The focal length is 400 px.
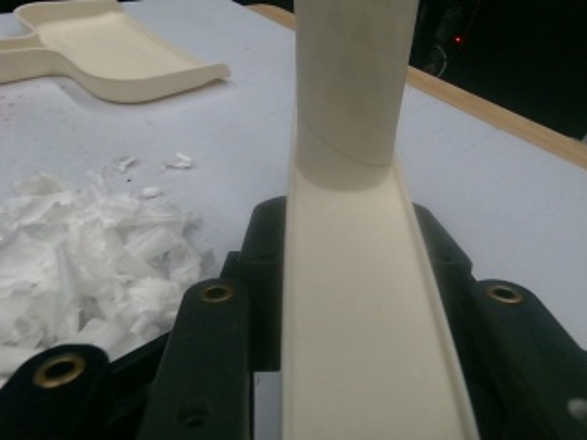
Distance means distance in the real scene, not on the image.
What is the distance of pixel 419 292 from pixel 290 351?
2.7cm

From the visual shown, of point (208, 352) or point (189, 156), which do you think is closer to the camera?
point (208, 352)

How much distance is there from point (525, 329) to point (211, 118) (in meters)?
0.257

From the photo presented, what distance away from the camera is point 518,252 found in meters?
0.221

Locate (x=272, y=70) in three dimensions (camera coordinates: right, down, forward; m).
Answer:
(-0.019, -0.135, 0.361)

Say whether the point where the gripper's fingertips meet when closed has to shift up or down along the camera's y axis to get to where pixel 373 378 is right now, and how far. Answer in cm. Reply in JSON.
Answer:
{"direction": "down", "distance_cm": 1.9}

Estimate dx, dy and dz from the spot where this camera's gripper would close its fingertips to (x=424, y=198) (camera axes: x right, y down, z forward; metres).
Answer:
(0.070, -0.020, 0.135)

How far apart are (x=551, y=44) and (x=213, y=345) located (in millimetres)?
1766

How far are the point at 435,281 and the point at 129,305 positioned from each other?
124 millimetres

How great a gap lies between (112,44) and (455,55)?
1.734 m

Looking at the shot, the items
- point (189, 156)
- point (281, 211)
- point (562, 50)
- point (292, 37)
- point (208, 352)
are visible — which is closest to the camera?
point (208, 352)

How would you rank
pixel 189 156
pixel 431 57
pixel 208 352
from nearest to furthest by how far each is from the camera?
pixel 208 352 → pixel 189 156 → pixel 431 57

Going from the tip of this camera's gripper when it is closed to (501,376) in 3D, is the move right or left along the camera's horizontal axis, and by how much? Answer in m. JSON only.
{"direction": "right", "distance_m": 0.018}

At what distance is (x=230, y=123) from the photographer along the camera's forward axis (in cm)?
28.2

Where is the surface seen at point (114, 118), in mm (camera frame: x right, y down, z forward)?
(-119, -68, 269)

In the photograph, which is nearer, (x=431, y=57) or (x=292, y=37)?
(x=292, y=37)

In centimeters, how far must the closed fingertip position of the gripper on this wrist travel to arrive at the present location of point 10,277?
13.2

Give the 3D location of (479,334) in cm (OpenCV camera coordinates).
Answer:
(3.1, 1.9, 6.5)

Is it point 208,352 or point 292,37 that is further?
point 292,37

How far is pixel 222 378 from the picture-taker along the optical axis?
5.4 cm

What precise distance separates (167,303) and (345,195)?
10.2cm

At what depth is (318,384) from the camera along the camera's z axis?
63 millimetres

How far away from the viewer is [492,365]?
60mm

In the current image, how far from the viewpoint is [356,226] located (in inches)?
3.46

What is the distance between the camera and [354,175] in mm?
97

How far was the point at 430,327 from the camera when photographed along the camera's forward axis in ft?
0.228

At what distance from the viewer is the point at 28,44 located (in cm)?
29.8
